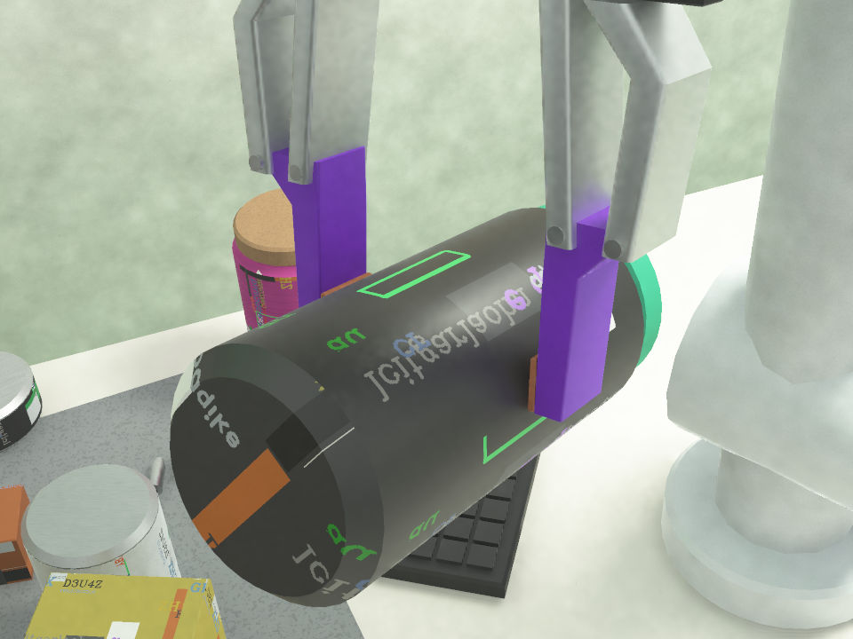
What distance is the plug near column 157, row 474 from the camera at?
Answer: 0.797 m
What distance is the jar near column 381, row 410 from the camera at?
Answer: 0.264 m
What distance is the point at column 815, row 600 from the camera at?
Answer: 0.670 m
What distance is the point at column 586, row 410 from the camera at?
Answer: 0.342 m
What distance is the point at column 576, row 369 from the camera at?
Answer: 0.296 m
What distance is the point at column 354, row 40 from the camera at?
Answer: 0.317 m
